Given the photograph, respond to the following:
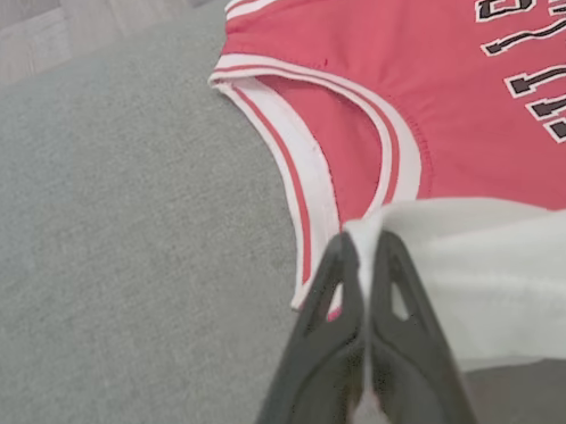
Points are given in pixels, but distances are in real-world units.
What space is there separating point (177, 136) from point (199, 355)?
126mm

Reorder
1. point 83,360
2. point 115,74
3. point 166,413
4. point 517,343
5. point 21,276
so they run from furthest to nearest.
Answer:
point 115,74 > point 21,276 > point 83,360 > point 166,413 > point 517,343

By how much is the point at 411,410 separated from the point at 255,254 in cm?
17.8

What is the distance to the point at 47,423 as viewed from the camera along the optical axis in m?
0.228

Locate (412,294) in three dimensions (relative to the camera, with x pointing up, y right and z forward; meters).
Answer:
(-0.013, 0.020, 0.084)

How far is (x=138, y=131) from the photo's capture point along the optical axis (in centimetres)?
31.5

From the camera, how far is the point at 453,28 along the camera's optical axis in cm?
29.3

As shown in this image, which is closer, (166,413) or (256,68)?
(166,413)

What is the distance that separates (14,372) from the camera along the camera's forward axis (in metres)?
0.246

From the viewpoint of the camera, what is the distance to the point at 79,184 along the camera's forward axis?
301mm

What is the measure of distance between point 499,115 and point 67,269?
0.696 feet

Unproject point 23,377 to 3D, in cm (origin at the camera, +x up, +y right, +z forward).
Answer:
(-6.8, -10.5, 24.4)

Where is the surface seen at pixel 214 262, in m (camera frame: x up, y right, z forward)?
(-0.022, -0.029, 0.248)

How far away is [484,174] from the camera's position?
9.23 inches

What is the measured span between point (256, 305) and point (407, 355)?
0.160 meters

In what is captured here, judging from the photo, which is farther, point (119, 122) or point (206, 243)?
point (119, 122)

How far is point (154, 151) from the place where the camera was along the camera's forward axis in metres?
0.300

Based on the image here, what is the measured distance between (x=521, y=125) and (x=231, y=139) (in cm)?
14.3

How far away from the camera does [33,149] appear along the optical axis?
333mm

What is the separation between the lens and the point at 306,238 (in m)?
0.241

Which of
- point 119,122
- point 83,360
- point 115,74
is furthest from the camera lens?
point 115,74

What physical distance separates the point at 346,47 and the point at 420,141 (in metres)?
0.085
